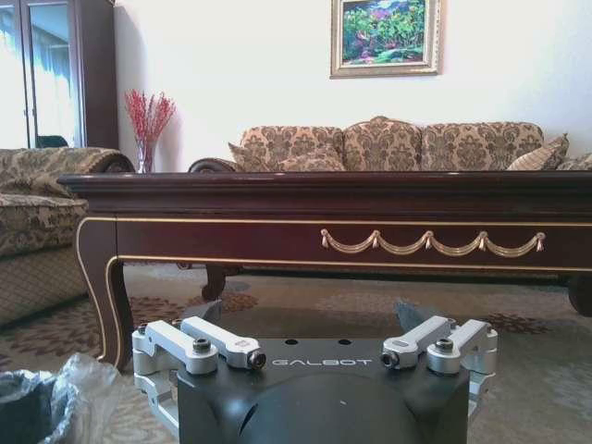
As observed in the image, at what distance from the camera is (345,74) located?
9.054 ft

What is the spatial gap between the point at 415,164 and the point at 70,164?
1962mm

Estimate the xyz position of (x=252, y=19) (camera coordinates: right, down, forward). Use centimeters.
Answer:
(-30.2, -160.9, 282.8)

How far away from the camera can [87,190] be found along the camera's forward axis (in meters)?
0.85

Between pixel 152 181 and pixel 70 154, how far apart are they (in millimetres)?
1025

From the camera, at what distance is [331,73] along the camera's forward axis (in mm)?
2774

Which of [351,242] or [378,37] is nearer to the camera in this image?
[351,242]

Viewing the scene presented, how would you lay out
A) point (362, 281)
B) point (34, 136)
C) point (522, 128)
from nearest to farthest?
point (362, 281)
point (522, 128)
point (34, 136)

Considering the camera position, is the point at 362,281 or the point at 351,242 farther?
the point at 362,281

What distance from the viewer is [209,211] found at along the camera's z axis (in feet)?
2.72

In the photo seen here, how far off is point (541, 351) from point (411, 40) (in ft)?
7.78

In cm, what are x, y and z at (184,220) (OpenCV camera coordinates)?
(-24.8, -0.9, 84.0)

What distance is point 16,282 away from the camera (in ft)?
3.89

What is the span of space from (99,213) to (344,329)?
0.84m

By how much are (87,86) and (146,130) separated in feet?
1.67

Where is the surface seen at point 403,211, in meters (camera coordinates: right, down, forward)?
(0.237, -0.028, 0.765)

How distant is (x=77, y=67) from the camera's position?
2.65 metres

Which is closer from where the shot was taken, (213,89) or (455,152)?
(455,152)

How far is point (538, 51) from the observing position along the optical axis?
2549mm

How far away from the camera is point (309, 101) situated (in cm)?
282.9

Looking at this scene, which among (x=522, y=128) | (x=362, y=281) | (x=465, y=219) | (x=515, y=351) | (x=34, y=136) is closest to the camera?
(x=465, y=219)

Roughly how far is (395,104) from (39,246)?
2441mm

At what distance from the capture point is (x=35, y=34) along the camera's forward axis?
2716 millimetres
